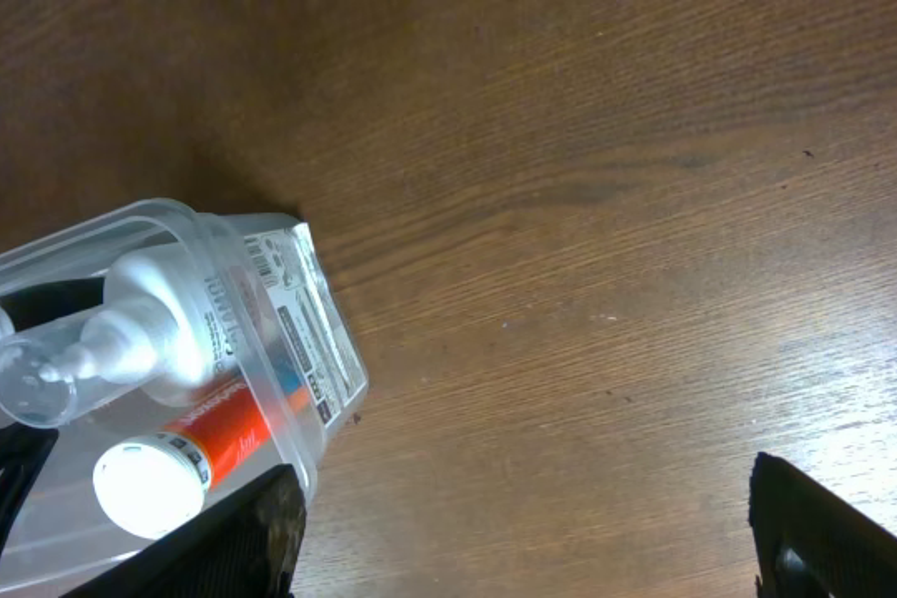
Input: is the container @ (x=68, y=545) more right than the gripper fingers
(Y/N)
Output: N
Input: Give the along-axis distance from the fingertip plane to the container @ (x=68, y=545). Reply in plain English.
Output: Along the gripper's pointing direction, the container @ (x=68, y=545) lies ahead of the fingertips by 7.4 in.
